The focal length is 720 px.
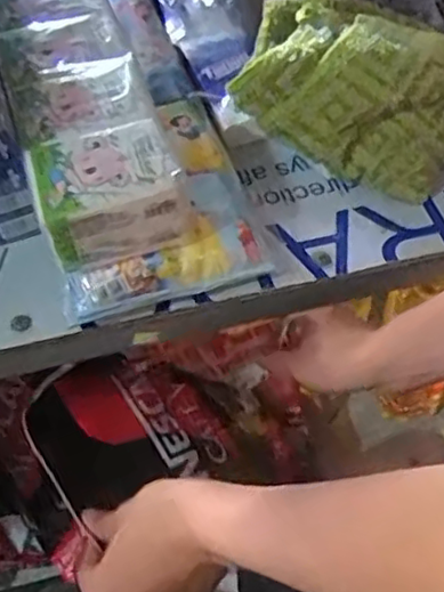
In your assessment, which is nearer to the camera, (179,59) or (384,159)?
(384,159)

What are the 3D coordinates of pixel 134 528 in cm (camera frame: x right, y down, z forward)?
(-5.5, 14.7, 47.1)

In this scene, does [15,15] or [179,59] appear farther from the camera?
[179,59]

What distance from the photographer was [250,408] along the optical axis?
695 millimetres

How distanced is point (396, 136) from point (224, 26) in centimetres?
17.9

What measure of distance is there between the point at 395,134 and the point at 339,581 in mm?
271

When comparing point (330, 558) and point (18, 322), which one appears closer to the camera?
point (330, 558)

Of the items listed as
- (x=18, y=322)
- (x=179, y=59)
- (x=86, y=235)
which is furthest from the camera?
(x=179, y=59)

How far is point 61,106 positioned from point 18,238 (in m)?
0.09

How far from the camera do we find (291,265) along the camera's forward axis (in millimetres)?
431

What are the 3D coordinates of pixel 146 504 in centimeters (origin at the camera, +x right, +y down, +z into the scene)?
(-4.8, 13.3, 47.3)

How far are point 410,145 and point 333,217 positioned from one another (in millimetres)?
66

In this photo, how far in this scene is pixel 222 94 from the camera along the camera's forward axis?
0.51 meters

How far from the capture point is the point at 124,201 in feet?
1.22

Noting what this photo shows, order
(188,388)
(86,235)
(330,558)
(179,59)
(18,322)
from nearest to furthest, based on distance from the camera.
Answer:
1. (330,558)
2. (86,235)
3. (18,322)
4. (179,59)
5. (188,388)

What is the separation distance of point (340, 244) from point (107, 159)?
0.16 meters

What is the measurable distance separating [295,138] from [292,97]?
0.083ft

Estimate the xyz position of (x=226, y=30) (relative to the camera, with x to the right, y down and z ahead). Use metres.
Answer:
(0.004, -0.206, 0.546)

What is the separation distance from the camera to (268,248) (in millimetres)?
427

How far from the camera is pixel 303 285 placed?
1.443 feet

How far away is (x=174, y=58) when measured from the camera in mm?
519

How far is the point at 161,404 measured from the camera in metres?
0.63

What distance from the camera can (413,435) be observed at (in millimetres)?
853
